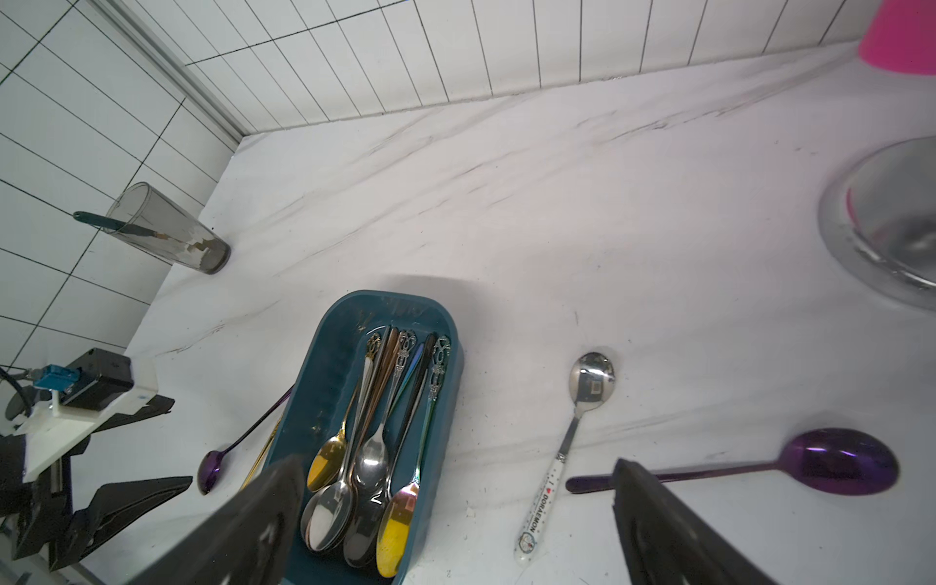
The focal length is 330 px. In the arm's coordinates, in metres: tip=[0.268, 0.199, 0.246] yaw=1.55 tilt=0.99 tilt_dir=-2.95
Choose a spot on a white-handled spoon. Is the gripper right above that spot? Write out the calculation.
White-handled spoon: pixel (553, 476)
Going straight down, the gripper lands at: (537, 482)
Gap right in the picture ≈ 0.015 m
Gap up in the picture ≈ 0.004 m
Picture right, in the arm's axes = (cos(yaw), sin(yaw)) = (cos(1.55), sin(1.55)) = (0.021, 1.000)
Picture up, in the arm's axes = (-sin(yaw), cos(yaw)) = (-1.000, 0.021)
Move = gap right * picture right + gap up * picture up = 0.015 * (0.021, 1.000) + 0.004 * (-1.000, 0.021) = (-0.004, 0.015) m
Target = tip + move = (0.268, 0.199) + (-0.004, 0.015) = (0.264, 0.214) m
Distance to move = sqrt((-0.004)^2 + 0.015^2) = 0.016 m
Lined up (within 0.02 m)? 0.016 < 0.02, so yes
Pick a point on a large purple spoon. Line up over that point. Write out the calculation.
Large purple spoon: pixel (835, 461)
Going straight down, the gripper lands at: (537, 482)
Gap right in the picture ≈ 0.201 m
Gap up in the picture ≈ 0.013 m
Picture right, in the arm's axes = (cos(yaw), sin(yaw)) = (cos(1.55), sin(1.55)) = (0.021, 1.000)
Picture up, in the arm's axes = (-sin(yaw), cos(yaw)) = (-1.000, 0.021)
Move = gap right * picture right + gap up * picture up = 0.201 * (0.021, 1.000) + 0.013 * (-1.000, 0.021) = (-0.009, 0.201) m
Target = tip + move = (0.268, 0.199) + (-0.009, 0.201) = (0.259, 0.400) m
Distance to move = sqrt((-0.009)^2 + 0.201^2) = 0.201 m
Lined up to begin with (within 0.02 m)? 0.201 >= 0.02, so no
